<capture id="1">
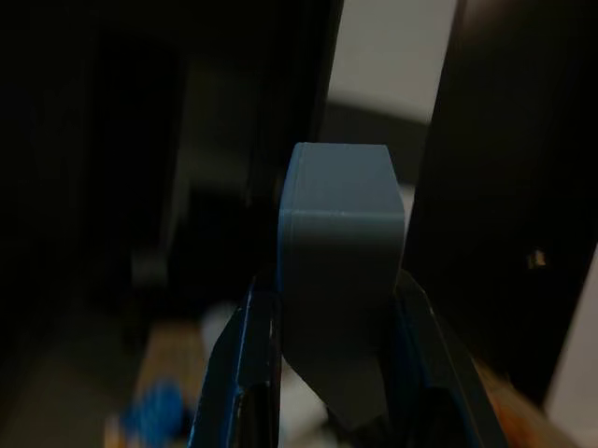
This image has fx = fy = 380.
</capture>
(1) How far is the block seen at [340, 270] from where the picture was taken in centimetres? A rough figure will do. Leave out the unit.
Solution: 8
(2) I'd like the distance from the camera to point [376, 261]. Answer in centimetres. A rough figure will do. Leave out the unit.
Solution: 8
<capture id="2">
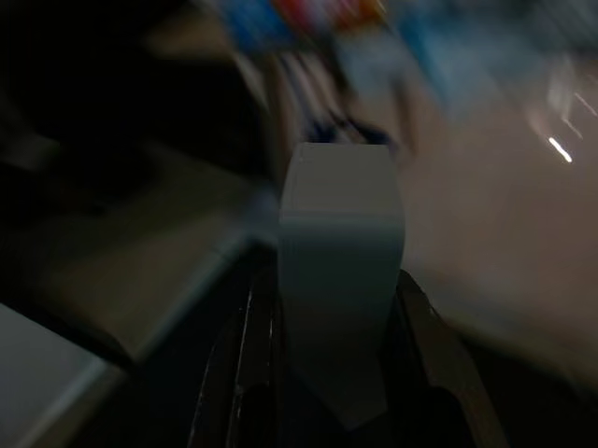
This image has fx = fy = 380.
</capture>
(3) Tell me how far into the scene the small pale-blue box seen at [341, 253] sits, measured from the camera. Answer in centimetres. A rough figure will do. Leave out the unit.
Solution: 7
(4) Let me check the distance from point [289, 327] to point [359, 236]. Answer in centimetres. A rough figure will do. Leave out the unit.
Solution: 3
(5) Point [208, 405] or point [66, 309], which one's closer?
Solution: point [208, 405]
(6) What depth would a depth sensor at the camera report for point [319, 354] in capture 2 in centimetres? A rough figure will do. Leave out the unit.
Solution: 9
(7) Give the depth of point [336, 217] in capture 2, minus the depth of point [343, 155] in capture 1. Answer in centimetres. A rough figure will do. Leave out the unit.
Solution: -2
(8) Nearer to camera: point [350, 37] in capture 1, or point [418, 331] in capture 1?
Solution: point [418, 331] in capture 1
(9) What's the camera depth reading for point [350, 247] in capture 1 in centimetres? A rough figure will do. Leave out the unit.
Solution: 8
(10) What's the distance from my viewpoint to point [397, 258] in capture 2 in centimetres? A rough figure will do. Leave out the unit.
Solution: 7
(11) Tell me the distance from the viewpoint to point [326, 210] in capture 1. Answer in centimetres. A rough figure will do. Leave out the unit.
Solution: 7
